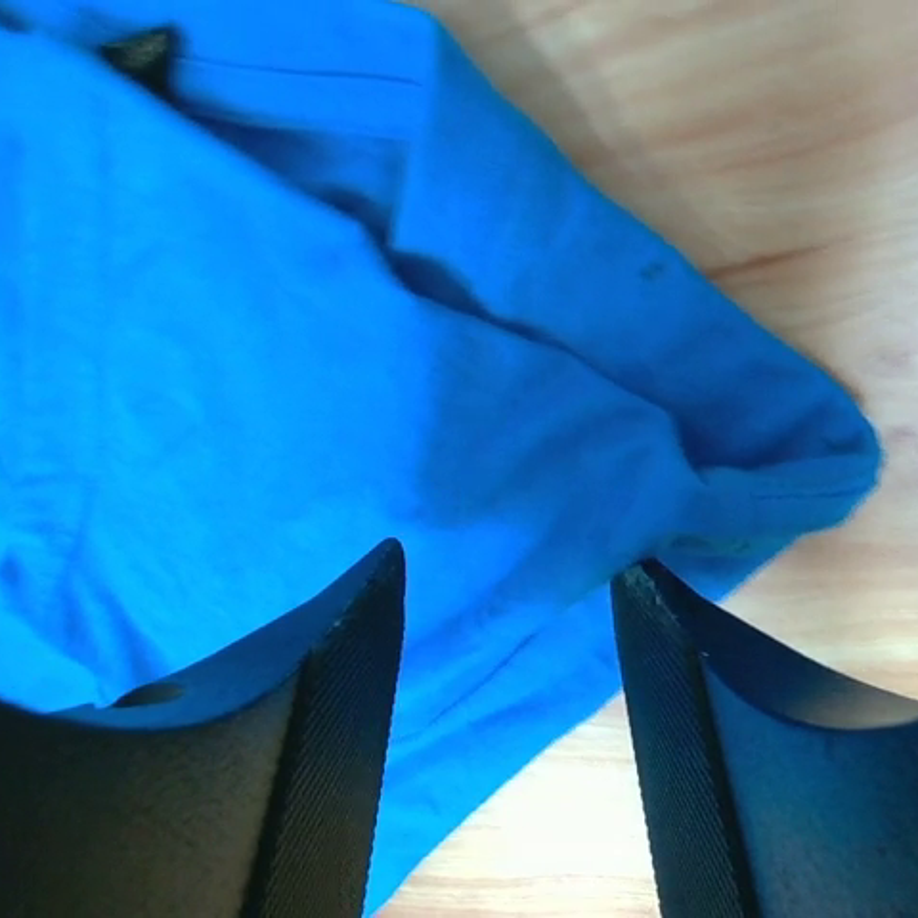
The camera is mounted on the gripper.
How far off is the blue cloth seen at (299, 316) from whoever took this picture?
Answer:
156 mm
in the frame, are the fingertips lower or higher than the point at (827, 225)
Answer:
lower
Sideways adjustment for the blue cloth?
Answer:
44 mm to the left
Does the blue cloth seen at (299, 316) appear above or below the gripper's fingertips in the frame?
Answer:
above
